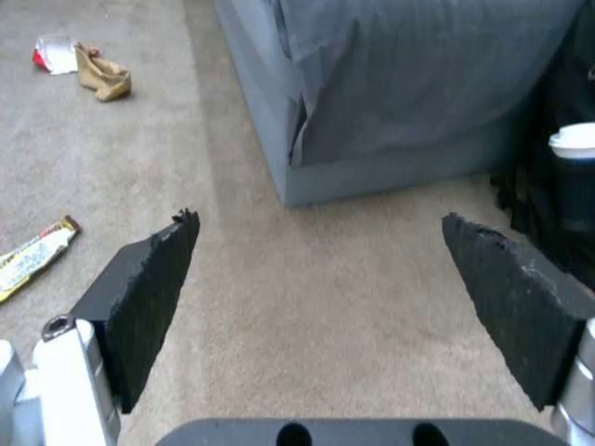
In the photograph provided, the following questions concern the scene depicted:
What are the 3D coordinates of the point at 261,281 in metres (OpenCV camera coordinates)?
(-0.061, 0.070, 0.484)

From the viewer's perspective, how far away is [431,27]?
427 mm

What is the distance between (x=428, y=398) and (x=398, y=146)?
299 millimetres

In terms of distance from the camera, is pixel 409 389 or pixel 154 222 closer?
pixel 409 389

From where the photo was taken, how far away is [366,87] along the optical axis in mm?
430

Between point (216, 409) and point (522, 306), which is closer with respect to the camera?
point (522, 306)

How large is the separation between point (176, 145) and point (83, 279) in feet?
1.00

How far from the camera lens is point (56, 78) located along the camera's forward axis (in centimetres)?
82.6

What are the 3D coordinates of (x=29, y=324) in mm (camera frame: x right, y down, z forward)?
(-370, 104, 410)

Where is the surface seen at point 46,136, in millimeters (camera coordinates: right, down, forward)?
(-565, -146, 667)

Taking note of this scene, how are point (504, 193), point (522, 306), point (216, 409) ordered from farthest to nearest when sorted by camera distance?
point (504, 193) > point (216, 409) > point (522, 306)

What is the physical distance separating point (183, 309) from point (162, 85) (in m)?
0.60

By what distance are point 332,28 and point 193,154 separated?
1.344 feet

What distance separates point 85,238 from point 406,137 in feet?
1.83

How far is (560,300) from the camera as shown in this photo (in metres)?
0.07

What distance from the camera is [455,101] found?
0.51m

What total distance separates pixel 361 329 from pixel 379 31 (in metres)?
0.31

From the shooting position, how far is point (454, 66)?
0.47 m

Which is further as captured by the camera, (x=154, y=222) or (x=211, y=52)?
(x=211, y=52)

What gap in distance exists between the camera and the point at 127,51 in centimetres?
97.0

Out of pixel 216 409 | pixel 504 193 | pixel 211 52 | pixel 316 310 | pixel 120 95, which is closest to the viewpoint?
pixel 216 409

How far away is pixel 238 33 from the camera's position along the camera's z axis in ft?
2.30

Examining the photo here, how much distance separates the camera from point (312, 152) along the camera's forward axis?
449 millimetres
